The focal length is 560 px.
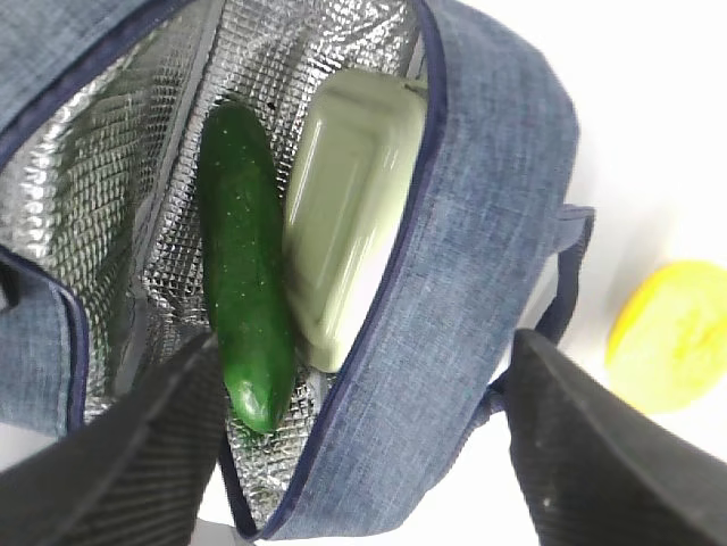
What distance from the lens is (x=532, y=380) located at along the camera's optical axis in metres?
0.102

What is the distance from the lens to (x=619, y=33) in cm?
26.2

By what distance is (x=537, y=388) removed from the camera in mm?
99

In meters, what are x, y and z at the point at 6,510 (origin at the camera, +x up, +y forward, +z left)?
(-0.028, 0.061, 0.040)

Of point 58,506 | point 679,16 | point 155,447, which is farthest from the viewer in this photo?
point 679,16

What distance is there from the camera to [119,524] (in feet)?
0.235

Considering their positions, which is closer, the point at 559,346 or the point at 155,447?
the point at 155,447

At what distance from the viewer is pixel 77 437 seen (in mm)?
79

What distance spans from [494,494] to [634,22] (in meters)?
0.253

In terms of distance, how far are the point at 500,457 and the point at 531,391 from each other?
231 millimetres

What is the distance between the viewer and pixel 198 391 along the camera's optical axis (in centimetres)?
10.2

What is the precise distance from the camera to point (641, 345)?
0.229 meters

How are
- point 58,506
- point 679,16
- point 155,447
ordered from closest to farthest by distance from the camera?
point 58,506, point 155,447, point 679,16

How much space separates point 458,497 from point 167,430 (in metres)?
0.278

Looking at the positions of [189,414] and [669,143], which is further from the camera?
[669,143]

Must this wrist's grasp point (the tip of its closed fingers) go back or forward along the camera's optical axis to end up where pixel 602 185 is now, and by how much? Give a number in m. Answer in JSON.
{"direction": "forward", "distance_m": 0.151}

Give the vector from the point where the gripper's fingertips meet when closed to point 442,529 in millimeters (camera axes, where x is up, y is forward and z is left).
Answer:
(-140, 214, -47)

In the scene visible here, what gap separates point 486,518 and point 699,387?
5.89 inches

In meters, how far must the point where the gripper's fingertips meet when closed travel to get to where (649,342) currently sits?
0.157

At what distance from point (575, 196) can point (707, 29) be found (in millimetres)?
89

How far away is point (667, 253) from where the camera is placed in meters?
0.257

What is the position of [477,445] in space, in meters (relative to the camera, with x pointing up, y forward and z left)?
(-0.110, 0.318, -0.063)

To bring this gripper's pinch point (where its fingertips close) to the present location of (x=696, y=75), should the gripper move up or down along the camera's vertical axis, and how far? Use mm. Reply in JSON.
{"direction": "up", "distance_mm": 102}

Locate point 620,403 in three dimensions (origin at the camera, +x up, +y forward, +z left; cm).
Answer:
(-2.4, 8.8, -4.0)

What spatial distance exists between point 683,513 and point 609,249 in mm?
229

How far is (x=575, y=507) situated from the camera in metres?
0.085

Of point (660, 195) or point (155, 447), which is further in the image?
point (660, 195)
